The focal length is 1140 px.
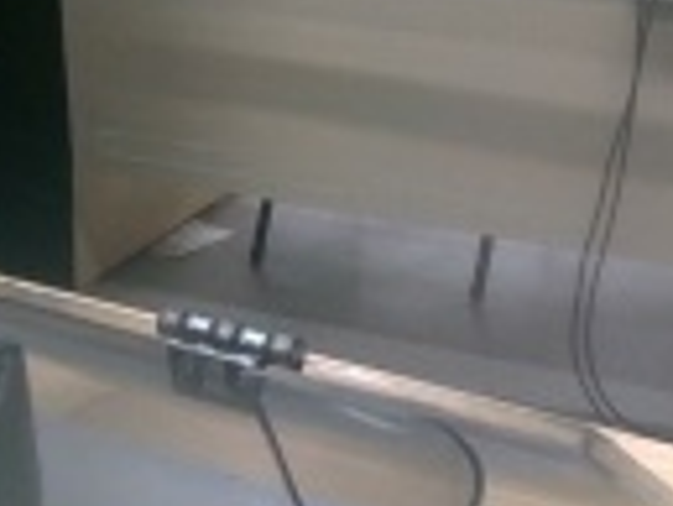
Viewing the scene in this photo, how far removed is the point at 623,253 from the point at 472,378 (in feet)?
1.07

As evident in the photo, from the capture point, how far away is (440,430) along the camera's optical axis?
0.625 ft

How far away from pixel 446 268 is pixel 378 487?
175.9 centimetres

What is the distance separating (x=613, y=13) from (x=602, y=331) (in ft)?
1.96

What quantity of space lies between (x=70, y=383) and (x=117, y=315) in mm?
20

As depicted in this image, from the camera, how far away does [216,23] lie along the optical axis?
1.60m

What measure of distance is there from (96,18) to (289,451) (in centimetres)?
156.9

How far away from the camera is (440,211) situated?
154.7cm

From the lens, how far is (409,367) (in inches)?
65.83

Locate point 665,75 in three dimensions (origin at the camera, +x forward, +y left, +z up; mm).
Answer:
(1318, -393, 211)

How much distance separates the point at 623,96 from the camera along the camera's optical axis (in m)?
1.35

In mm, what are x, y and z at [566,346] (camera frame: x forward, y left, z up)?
(1712, -357, -144)

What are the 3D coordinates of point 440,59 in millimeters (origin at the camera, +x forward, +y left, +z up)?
(1457, -139, 246)

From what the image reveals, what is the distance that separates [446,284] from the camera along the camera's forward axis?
1.90 m

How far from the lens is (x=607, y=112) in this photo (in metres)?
1.36

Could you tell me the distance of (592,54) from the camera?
4.425ft

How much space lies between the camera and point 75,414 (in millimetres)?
245

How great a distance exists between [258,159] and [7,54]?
428 millimetres
